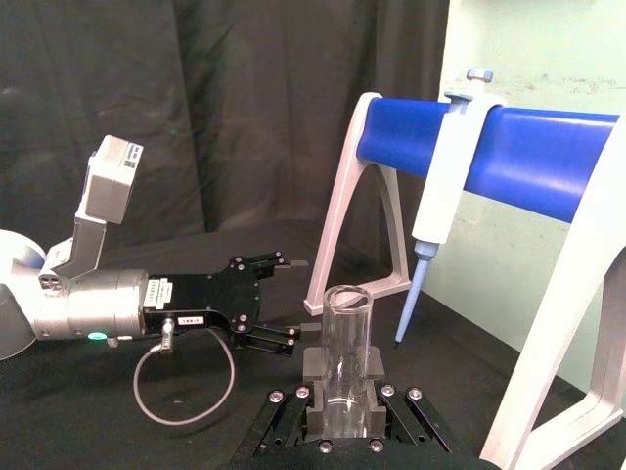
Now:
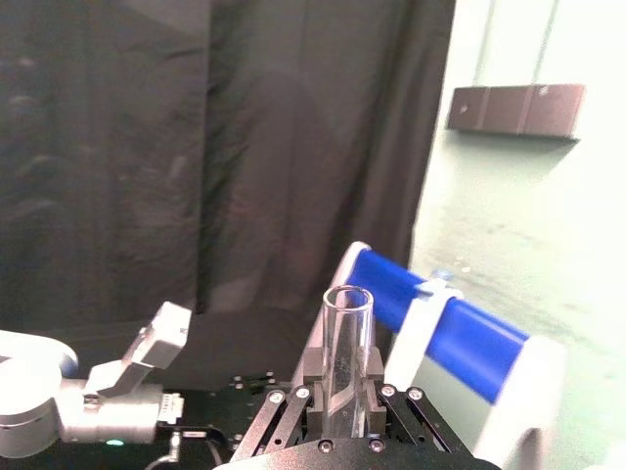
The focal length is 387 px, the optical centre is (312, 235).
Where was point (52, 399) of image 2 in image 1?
[4, 287]
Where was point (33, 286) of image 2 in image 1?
[25, 216]
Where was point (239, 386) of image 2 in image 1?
[241, 267]
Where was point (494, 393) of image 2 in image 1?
[571, 209]
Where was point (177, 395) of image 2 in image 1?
[165, 280]
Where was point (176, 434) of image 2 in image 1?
[168, 321]
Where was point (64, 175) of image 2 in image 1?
[23, 83]
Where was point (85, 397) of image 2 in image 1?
[41, 279]
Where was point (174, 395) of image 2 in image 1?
[162, 280]
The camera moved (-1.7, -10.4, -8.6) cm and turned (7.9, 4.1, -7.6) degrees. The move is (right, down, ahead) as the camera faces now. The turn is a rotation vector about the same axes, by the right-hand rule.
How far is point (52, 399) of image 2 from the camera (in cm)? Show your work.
Match in image 1: (4, 287)
Lens distortion: small
Corrected for the turn = (4, 287) rotated by (-7.9, -4.1, 7.6) degrees = (-60, 300)
Disparity in x = -60 - 52 = -112 px
Pixels from centre = -60 - 312 = -372 px
Depth = (focal length * move right - pixels from centre * move ahead) / disparity = (387 * (-1.7) - (-372) * (-8.6)) / (-112) = (-657.9 - 3199.2) / (-112) = -3857.1 / (-112) = 34.4 cm
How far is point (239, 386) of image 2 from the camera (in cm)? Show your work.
Match in image 1: (241, 267)
Lens distortion: small
Corrected for the turn = (241, 267) rotated by (-7.9, -4.1, 7.6) degrees = (203, 311)
Disparity in y = 311 - 386 = -75 px
Pixels from centre = 311 - 235 = 76 px
Depth = (focal length * move down - pixels from centre * move ahead) / disparity = (387 * (-10.4) - 76 * (-8.6)) / (-75) = (-4024.8 - (-653.6)) / (-75) = -3371.2 / (-75) = 44.9 cm
